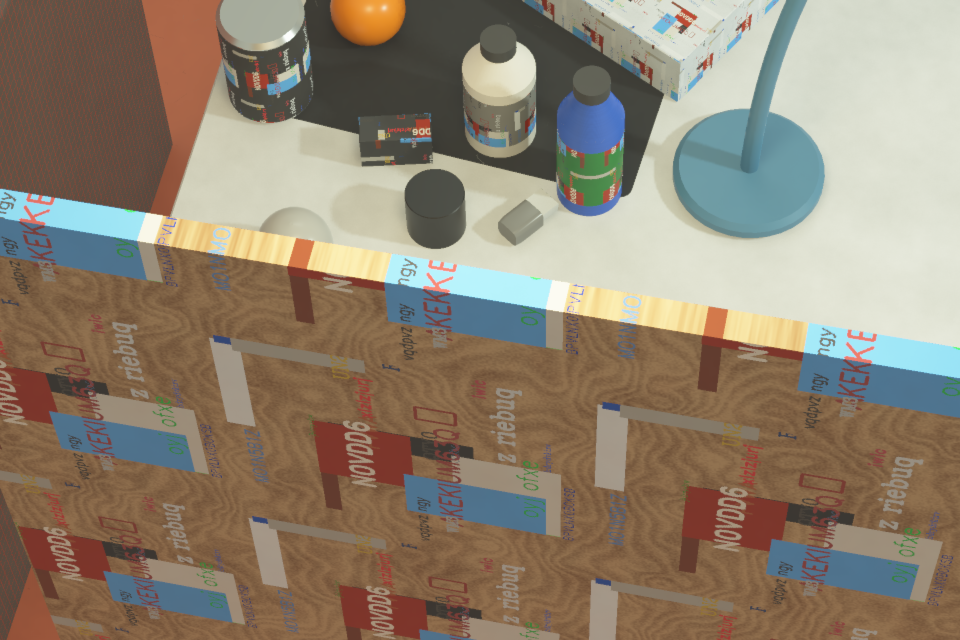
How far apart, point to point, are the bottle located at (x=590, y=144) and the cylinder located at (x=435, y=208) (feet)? 0.5 feet.
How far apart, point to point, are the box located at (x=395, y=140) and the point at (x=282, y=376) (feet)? 1.8 feet.
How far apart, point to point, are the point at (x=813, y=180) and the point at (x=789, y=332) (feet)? 2.2 feet.
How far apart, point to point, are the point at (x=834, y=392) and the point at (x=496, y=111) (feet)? 2.3 feet.
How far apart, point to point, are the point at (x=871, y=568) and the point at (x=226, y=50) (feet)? 2.5 feet.
